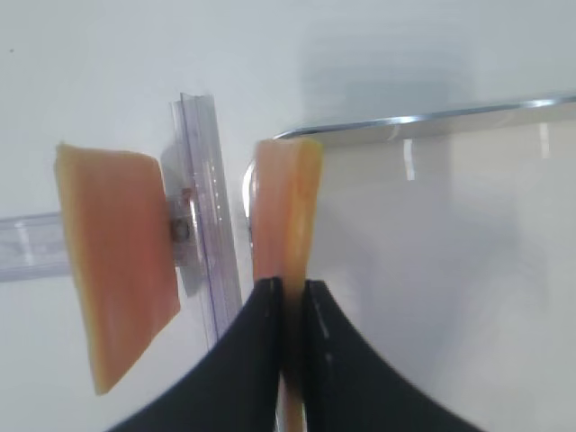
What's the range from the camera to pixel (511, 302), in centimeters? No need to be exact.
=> approx. 24 cm
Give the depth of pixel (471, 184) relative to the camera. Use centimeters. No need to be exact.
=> approx. 23 cm
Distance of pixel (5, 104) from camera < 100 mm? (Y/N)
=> N
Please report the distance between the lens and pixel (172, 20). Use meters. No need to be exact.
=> approx. 0.22 m
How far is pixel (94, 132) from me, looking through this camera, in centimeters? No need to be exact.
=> approx. 23 cm
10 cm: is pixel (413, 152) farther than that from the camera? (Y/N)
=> Y
